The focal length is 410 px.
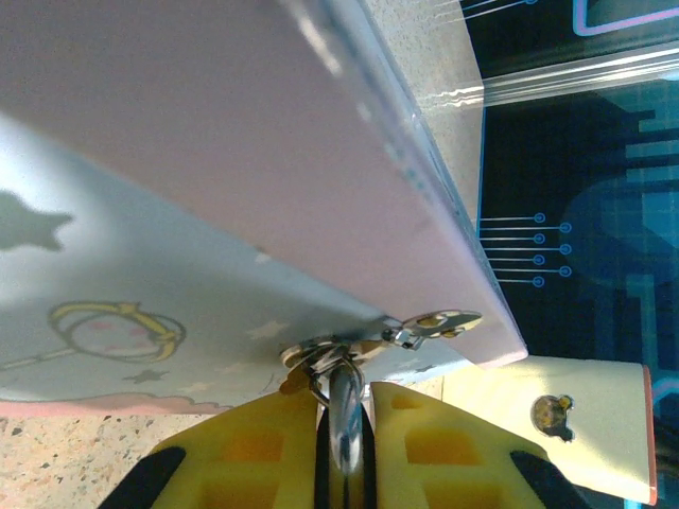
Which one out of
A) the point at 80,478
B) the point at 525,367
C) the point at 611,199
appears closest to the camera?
the point at 80,478

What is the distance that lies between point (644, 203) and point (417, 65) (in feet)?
1.498

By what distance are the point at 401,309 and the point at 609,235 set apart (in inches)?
27.57

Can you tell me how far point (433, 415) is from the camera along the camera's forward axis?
0.074 metres

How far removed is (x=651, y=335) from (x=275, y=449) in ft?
2.240

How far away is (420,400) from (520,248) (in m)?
0.678

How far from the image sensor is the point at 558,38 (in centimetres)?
66.1

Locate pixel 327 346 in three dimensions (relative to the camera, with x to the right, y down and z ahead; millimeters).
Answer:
(-2, 16, 73)

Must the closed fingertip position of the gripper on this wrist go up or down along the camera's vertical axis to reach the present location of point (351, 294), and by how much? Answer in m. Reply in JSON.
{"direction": "up", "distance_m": 0.028}

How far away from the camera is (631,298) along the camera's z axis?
23.52 inches

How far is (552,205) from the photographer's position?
68.8 centimetres

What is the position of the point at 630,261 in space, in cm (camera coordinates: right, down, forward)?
(43.5, 1.1, 61.1)

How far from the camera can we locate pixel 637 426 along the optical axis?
0.388 metres

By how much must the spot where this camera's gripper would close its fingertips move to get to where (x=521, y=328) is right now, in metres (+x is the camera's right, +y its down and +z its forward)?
(0.290, 0.085, 0.565)

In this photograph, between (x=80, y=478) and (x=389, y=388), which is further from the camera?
(x=80, y=478)

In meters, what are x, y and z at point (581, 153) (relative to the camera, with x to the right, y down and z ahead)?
(0.407, -0.169, 0.688)

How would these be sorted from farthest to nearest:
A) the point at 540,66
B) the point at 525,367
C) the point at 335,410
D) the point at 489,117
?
1. the point at 489,117
2. the point at 540,66
3. the point at 525,367
4. the point at 335,410

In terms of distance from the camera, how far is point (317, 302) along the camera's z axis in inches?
2.35

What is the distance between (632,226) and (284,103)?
74.2 cm

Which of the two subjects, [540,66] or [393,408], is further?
[540,66]

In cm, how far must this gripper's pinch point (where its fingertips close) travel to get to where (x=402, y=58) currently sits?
35.4

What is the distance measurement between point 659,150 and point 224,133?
0.797 metres

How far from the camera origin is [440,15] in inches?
19.09

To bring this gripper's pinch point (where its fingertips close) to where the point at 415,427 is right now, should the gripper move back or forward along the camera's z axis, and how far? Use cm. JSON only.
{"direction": "back", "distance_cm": 2.3}

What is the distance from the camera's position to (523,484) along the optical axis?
0.180 feet

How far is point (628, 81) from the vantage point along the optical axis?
0.675 meters
